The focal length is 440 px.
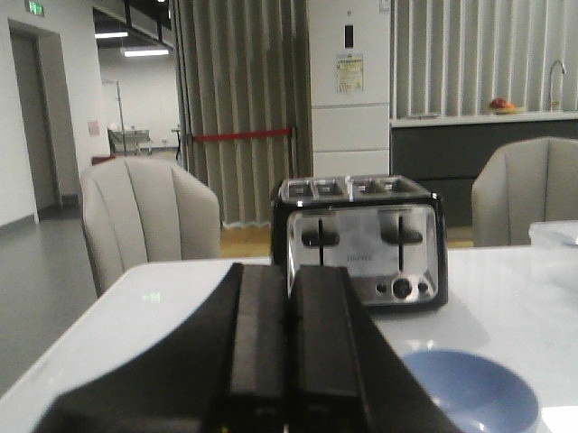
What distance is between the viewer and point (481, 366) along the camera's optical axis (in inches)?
17.53

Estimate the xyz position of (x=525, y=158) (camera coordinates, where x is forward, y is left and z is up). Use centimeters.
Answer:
(166.1, -87.6, 14.2)

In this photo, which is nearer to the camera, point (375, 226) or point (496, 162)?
point (375, 226)

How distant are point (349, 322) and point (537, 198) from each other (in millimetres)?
1802

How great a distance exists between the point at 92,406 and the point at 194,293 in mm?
746

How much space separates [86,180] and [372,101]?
2362 mm

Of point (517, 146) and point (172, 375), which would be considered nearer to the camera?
point (172, 375)

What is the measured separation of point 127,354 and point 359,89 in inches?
118.32

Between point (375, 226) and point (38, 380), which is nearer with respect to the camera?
point (38, 380)

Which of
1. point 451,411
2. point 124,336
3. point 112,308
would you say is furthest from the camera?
point 112,308

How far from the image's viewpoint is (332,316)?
9.2cm

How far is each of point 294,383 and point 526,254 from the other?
93.8cm

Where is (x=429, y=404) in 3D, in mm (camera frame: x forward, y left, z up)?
(69, -22, -32)

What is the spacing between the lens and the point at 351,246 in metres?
0.643

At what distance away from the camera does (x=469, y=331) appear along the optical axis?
608mm

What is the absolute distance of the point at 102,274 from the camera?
1460 mm

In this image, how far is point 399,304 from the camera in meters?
0.643

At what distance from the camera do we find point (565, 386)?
0.480 metres

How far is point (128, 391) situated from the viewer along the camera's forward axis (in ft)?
0.211

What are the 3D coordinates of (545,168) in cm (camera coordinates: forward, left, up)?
(164.7, -94.1, 10.4)

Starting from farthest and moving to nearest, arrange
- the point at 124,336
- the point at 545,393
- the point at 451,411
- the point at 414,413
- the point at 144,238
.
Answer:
the point at 144,238, the point at 124,336, the point at 545,393, the point at 451,411, the point at 414,413

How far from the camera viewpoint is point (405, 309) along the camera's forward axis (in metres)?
0.648
